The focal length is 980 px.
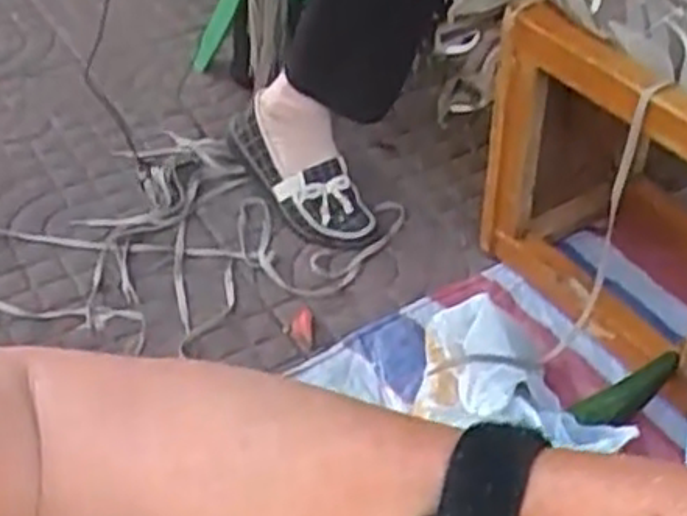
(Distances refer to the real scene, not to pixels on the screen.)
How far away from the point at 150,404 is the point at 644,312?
81.0cm

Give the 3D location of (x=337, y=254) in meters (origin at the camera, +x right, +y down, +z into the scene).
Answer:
(-0.006, -0.004, 1.102)

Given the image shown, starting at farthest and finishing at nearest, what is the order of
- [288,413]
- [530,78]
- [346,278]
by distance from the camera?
[346,278] > [530,78] > [288,413]

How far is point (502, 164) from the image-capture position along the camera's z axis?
1013 mm

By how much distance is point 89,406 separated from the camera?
290mm

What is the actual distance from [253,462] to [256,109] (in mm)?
877

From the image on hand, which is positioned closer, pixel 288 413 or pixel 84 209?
pixel 288 413

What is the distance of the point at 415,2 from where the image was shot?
3.147 ft

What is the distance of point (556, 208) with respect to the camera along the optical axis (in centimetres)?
111.0

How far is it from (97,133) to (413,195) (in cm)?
41.0

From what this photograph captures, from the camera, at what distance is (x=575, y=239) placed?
1.119 meters

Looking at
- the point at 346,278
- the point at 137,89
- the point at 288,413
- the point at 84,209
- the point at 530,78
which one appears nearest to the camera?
the point at 288,413

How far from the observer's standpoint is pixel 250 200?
3.886 ft

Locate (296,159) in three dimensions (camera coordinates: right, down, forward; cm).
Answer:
(-5.2, -11.1, 111.0)

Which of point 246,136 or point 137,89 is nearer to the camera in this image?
point 246,136

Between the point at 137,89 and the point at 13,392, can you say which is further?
the point at 137,89

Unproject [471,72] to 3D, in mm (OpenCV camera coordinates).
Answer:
(133, -194, 1013)

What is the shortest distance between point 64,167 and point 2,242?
0.473 ft

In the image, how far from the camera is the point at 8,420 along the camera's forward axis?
11.19 inches

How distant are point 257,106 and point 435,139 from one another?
0.263 meters

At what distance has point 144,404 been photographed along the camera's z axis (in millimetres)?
289

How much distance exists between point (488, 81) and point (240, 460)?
782 millimetres

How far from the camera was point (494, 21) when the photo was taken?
0.959 metres
